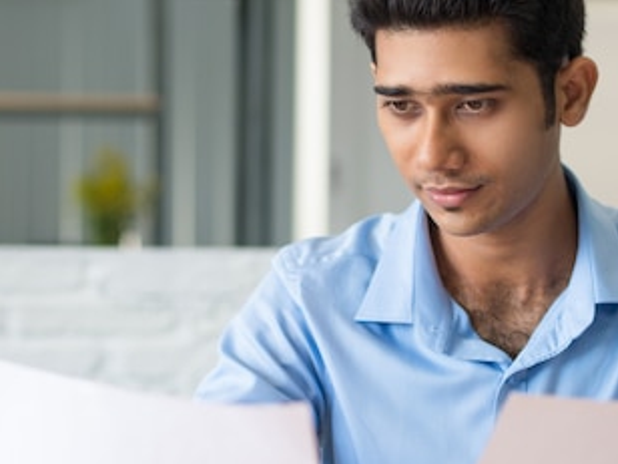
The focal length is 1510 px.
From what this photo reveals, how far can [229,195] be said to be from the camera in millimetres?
5728

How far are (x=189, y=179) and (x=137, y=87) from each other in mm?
390

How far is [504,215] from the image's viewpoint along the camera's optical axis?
1.37 metres

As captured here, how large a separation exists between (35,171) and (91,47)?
1.67 feet

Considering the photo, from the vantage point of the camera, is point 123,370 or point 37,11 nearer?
point 123,370

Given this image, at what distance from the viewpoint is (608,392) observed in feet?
4.60

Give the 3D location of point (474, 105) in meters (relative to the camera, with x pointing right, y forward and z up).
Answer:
(0.15, 1.34, 0.11)

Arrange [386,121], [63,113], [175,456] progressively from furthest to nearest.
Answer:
[63,113]
[386,121]
[175,456]

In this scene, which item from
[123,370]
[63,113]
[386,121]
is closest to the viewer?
[386,121]

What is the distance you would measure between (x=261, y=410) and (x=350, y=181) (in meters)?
4.95

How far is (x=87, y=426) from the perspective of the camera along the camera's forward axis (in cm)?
86

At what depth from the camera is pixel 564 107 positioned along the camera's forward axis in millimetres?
1479

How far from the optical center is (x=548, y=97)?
1412mm

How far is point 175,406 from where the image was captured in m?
0.84

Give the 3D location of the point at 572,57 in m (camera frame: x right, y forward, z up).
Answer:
(0.26, 1.46, 0.17)

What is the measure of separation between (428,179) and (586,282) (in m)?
0.19

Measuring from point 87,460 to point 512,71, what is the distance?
64 centimetres

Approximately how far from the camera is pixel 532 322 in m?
1.46

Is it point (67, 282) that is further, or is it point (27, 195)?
point (27, 195)

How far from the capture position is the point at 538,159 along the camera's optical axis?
1.39m

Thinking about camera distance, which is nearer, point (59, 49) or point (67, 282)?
point (67, 282)

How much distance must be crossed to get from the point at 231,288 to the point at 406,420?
98 cm

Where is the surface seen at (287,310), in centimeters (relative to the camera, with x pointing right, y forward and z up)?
(-2, 145, -8)
